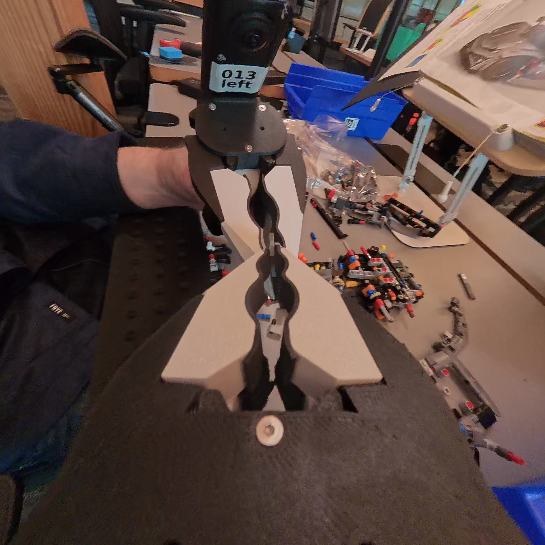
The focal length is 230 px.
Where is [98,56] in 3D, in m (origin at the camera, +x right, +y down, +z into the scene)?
(-0.367, -0.456, 0.482)

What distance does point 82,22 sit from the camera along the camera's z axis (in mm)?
530

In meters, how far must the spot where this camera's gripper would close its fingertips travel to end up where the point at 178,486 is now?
0.125

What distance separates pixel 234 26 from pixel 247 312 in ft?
0.493

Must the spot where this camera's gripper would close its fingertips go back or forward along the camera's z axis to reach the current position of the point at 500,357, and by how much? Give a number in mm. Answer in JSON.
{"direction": "forward", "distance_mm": 130}

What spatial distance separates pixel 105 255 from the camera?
0.352 metres

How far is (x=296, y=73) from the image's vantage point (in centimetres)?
68.4

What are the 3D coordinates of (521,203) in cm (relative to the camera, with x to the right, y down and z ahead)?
(169.5, -47.1, 155.8)

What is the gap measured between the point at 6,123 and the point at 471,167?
0.580 m

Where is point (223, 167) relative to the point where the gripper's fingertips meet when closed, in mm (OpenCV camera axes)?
(-37, -63, 18)

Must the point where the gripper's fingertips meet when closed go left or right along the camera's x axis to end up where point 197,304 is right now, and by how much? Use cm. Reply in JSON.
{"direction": "left", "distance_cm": 3.0}

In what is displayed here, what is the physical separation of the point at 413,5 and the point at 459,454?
6936mm

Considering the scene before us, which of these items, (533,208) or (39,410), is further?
(533,208)

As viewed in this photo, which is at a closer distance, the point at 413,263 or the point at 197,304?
the point at 197,304

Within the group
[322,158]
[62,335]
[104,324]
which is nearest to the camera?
[104,324]

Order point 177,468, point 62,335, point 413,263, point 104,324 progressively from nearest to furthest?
point 177,468, point 104,324, point 62,335, point 413,263

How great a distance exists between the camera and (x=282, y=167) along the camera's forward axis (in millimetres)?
184

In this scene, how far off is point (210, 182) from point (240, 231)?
43 millimetres

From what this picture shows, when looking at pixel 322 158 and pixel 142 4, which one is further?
pixel 142 4

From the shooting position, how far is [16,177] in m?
0.248

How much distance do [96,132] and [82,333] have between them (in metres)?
0.605

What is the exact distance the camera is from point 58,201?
0.264 metres

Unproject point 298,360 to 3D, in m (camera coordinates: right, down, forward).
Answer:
(0.008, 0.027, 0.069)

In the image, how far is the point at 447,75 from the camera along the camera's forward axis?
1.124 feet

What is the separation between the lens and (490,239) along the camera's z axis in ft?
1.489

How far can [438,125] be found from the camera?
2.213 meters

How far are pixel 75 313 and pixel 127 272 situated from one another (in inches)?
5.16
